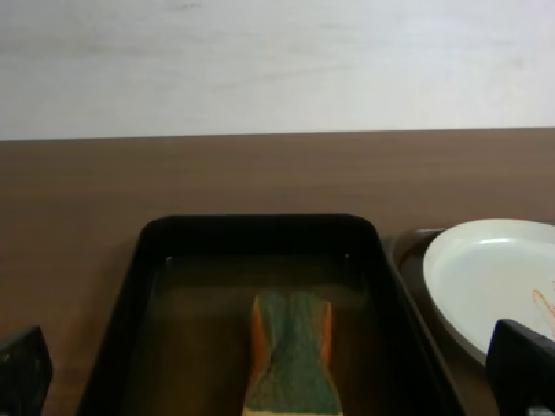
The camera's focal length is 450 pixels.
Q: Does reaching the black tray at pixel (171, 370) mean moving the hand left or right?
A: left
Q: Figure out the distance from the fingertips to the white plate at pixel (497, 262). Use inches. No need to be exact.
A: 14
Q: How much approach distance remains between the fingertips and the black tray at pixel (171, 370) (inches)? No need to be exact.
A: 5
